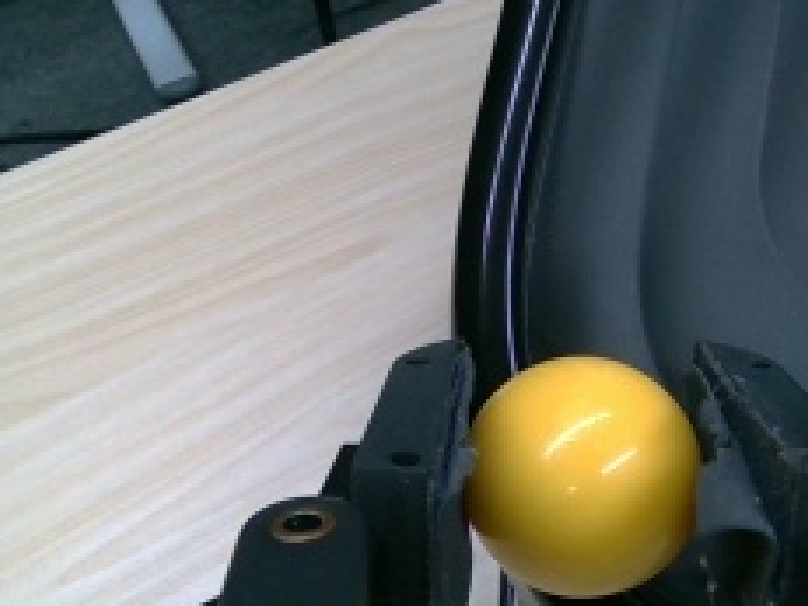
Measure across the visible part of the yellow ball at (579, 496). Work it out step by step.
Physical size ≈ 2.9 cm
Edge pixels: (571, 597), (592, 360)
Apparent size = √((592 - 571)² + (597 - 360)²) = 238 px
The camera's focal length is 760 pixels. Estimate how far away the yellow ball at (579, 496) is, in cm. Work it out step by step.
Distance = focal length × physical size / apparent size = 760 × 2.9 / 238 = 9.3 cm
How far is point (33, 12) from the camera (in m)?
1.351
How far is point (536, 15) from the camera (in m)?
0.125
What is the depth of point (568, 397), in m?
0.093
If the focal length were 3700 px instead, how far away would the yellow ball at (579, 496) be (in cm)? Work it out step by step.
Distance = focal length × physical size / apparent size = 3700 × 2.9 / 238 = 45.1 cm
